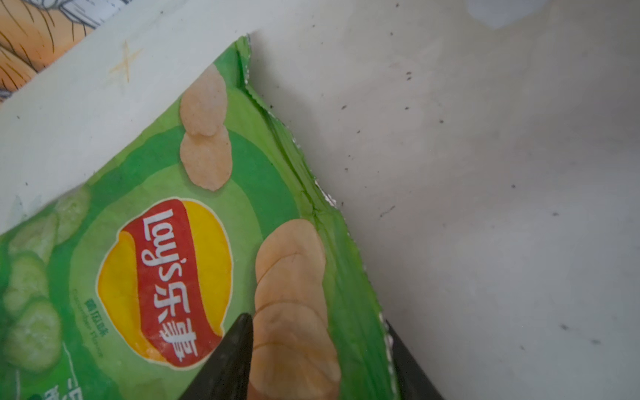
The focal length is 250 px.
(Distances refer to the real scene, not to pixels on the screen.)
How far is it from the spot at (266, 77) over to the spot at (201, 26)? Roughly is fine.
I get 3 in.
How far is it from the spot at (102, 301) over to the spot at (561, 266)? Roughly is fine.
I get 8 in.
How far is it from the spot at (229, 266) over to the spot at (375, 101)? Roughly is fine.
I get 4 in.
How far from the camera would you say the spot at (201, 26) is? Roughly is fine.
Its depth is about 6 in.
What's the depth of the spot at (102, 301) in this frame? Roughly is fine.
The camera is 5 in from the spot at (102, 301).
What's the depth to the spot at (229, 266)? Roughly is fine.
5 in from the camera.
